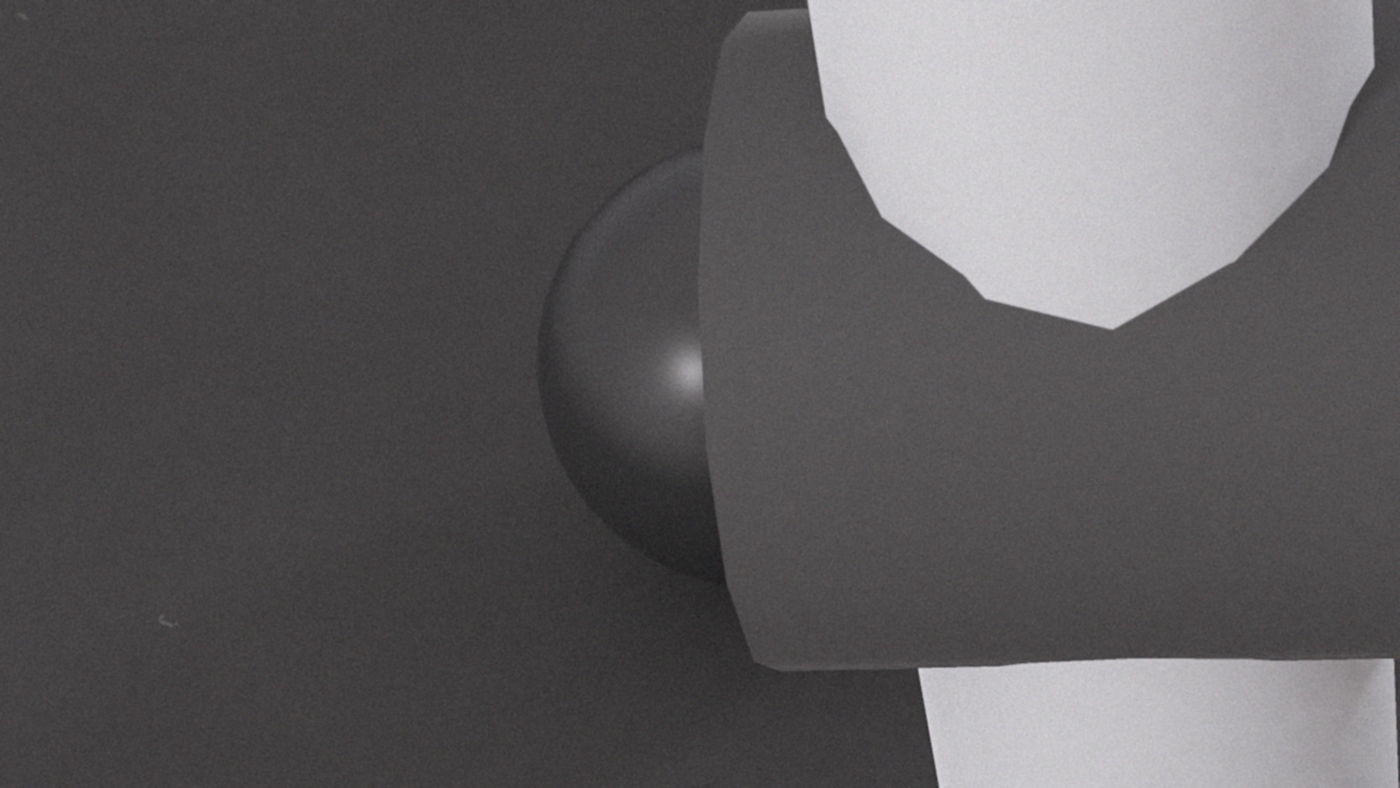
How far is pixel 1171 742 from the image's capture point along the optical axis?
0.313 metres

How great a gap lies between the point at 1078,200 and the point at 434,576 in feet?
0.884

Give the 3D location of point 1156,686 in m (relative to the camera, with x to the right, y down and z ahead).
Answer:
(0.041, 0.026, 0.308)

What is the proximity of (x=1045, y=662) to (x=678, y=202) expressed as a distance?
0.182 meters

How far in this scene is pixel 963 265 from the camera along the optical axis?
0.281m

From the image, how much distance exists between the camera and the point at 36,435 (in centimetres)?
56.8

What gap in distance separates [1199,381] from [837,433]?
0.100 feet

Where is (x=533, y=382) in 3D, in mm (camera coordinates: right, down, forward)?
(-27, -2, 557)

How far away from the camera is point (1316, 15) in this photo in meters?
0.269

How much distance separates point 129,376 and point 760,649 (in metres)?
0.292

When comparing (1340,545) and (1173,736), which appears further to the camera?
(1173,736)

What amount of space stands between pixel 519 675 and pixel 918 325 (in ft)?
0.776

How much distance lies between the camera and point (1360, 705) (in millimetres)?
323

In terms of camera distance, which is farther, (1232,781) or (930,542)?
(1232,781)

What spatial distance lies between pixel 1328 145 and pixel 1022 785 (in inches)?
3.04

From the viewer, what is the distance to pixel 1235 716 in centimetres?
31.2

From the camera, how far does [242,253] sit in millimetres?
594

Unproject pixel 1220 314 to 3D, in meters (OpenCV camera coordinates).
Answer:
(0.043, -0.007, 0.278)

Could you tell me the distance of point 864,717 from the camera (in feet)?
1.616

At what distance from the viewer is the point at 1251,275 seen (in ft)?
0.909

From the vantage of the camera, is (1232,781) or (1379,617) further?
(1232,781)
